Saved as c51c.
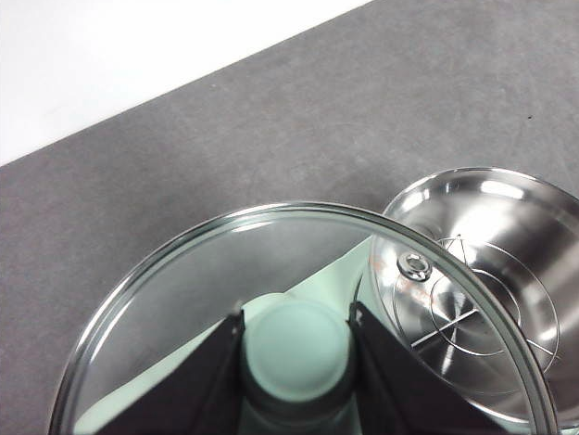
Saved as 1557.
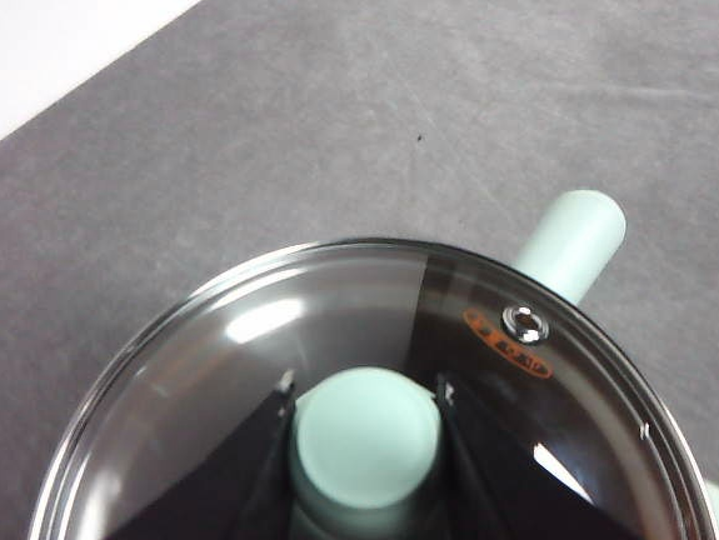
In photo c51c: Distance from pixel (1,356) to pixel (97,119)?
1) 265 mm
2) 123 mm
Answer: 1)
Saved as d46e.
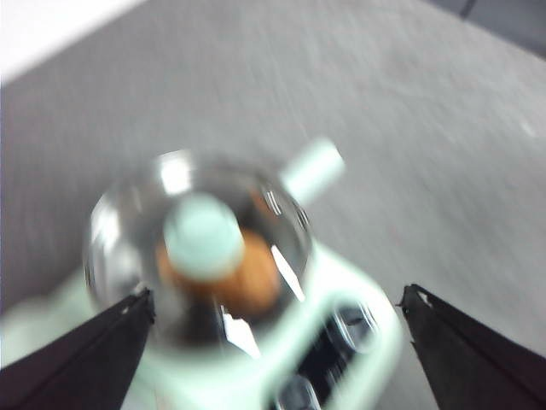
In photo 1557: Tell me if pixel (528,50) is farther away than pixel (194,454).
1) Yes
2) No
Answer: 1)
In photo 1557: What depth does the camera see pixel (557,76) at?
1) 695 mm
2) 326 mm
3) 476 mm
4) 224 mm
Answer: 3)
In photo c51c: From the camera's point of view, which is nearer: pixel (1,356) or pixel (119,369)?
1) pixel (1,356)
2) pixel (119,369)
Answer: 2)
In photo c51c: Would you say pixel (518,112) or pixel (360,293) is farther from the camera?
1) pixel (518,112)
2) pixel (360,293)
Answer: 1)
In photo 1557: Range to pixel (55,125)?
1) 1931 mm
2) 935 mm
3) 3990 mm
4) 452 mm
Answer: 4)
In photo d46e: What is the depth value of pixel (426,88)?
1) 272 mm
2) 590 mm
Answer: 2)
